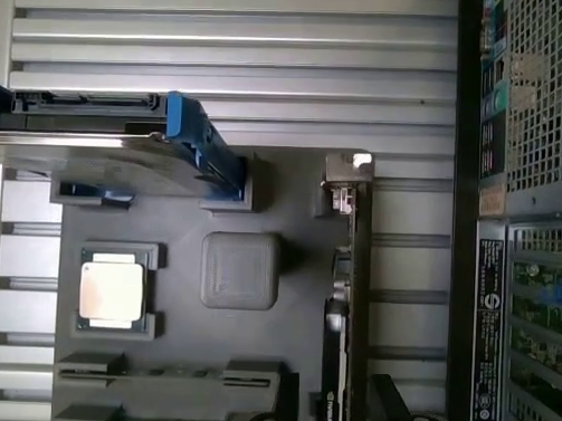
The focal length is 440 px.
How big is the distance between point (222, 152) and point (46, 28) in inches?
8.56

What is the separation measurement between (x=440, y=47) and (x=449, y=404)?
0.820 ft

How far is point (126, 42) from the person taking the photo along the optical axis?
33.2 cm

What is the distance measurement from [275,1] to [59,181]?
0.196 m

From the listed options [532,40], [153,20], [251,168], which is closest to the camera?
[532,40]

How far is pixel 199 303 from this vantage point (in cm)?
30.7

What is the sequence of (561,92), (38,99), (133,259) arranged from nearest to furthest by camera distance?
1. (38,99)
2. (561,92)
3. (133,259)

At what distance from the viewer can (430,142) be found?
0.311 metres

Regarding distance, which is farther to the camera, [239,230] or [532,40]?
[239,230]

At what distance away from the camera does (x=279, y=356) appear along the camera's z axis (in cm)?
30.1

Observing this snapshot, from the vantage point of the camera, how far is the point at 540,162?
0.208m

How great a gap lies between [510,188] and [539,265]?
0.048m

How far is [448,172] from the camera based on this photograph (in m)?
0.308

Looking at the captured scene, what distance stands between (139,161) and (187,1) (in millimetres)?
194

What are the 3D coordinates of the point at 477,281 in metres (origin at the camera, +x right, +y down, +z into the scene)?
(0.130, 0.047, 0.284)

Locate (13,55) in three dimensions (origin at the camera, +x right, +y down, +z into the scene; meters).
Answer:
(-0.199, -0.116, 0.336)

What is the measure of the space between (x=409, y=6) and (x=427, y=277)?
19.8cm

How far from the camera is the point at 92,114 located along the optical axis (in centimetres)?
16.5

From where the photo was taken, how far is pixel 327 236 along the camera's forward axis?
0.306 meters

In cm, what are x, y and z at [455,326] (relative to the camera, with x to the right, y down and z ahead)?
(11.6, 7.7, 28.5)

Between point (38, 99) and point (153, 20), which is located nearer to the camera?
point (38, 99)

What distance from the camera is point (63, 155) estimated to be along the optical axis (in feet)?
0.618
